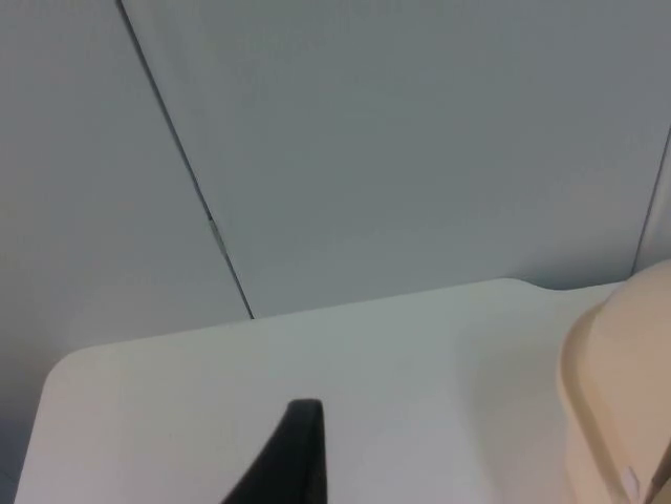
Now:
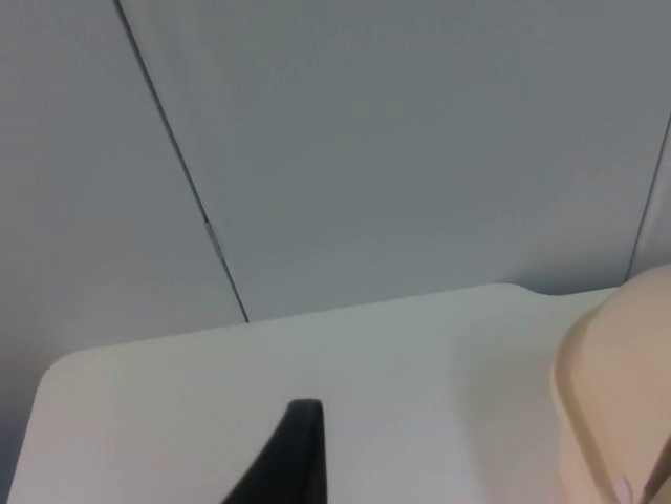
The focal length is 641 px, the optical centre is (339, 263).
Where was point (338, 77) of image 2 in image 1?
[340, 73]
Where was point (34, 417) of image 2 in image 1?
[39, 416]
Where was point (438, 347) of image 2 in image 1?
[443, 343]
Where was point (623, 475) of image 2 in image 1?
[629, 470]
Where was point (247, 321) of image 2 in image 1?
[252, 318]
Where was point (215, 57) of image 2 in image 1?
[217, 54]
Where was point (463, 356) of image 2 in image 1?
[468, 352]
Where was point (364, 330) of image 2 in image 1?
[368, 327]
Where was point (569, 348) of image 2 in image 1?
[575, 343]
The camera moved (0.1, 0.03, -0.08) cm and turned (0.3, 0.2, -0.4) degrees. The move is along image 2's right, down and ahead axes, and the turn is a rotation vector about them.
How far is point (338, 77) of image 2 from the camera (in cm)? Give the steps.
In image 1: (340, 73)
Lens distortion: small
With the camera's turn undone = (340, 73) rotated by (-0.3, -0.2, 0.4) degrees = (339, 77)
Disparity in x = 339 - 338 = 1 px, too small to triangulate
Depth by eye: about 46.8 cm
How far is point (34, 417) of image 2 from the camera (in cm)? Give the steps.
In image 1: (39, 416)
Lens distortion: small
With the camera's turn undone = (39, 416) rotated by (-0.3, -0.2, 0.4) degrees = (35, 418)
Disparity in x = 35 - 34 = 1 px, too small to triangulate
Depth by eye: about 63.0 cm
